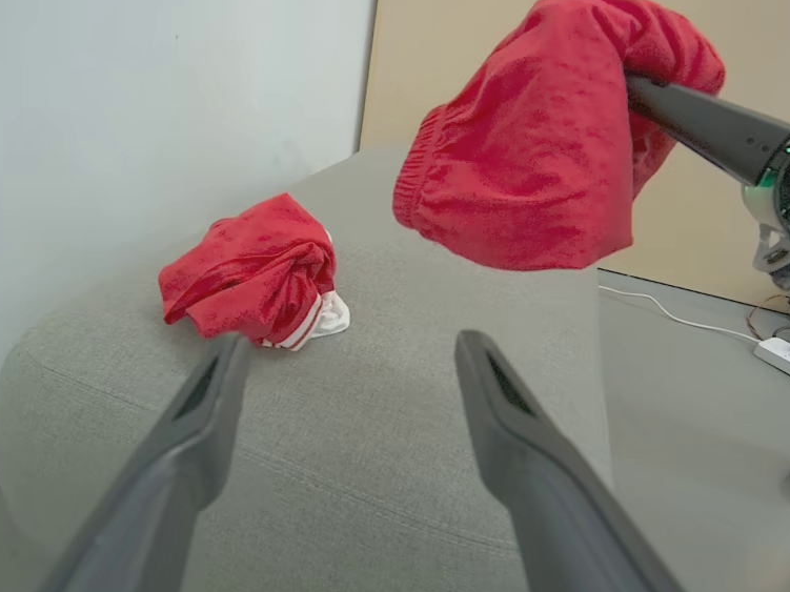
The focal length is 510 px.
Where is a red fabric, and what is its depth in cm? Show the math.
Pixel: (248, 280)
Edges: (198, 330), (318, 222)
Size in the image = √((318 − 198)² + (330 − 222)²) = 161 px
Real size ≈ 13.3 cm
Distance = focal length × real size ÷ size in the image = 510 × 13.3 ÷ 161 = 42.1 cm
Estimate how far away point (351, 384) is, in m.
0.423
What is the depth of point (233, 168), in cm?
108.6
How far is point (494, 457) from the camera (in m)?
0.081
